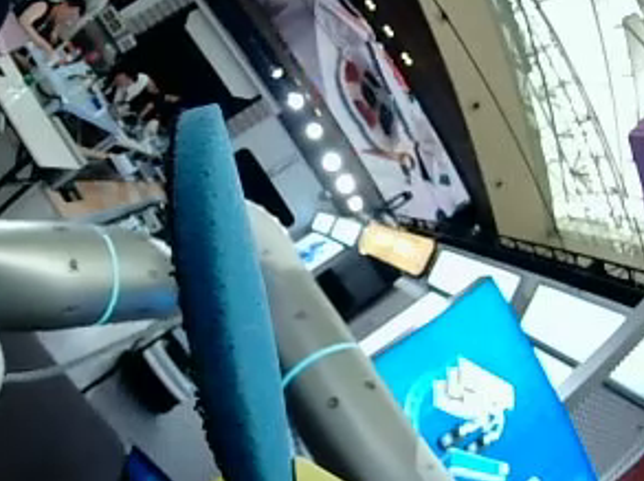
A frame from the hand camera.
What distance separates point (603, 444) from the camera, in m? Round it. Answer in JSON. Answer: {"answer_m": 2.2}
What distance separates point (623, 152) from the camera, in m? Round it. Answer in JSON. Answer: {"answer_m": 4.8}
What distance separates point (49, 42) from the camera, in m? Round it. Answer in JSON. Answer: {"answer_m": 2.7}
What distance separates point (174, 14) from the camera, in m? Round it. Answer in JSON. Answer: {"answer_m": 6.3}
